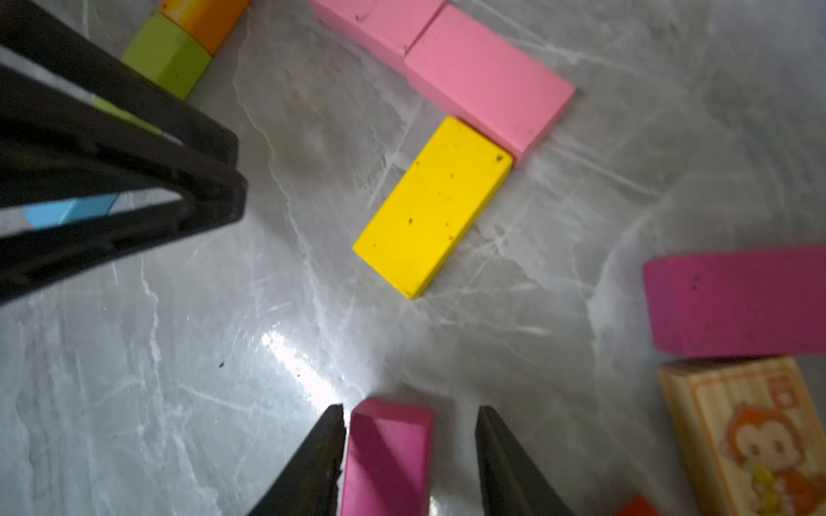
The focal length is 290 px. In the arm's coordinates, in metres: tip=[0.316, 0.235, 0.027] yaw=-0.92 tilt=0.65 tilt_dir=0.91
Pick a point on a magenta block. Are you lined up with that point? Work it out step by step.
Magenta block: pixel (389, 450)
Spot straight below the gripper: (414, 417)
Gap right in the image: about -0.008 m
Gap up in the image: about -0.009 m
Image right, in the arm's axes = (cos(yaw), sin(yaw)) = (cos(-0.92), sin(-0.92)) = (0.606, -0.796)
Image up, in the arm's axes = (-sin(yaw), cos(yaw)) = (0.796, 0.606)
Move = gap right * image right + gap up * image up = -0.008 * (0.606, -0.796) + (-0.009) * (0.796, 0.606) = (-0.012, 0.001) m
New position = tip + move = (0.316, 0.235) + (-0.012, 0.001) = (0.304, 0.236) m
Distance to move = sqrt((-0.012)^2 + 0.001^2) = 0.012 m
Lined up (within 0.02 m)? 0.012 < 0.02, so yes
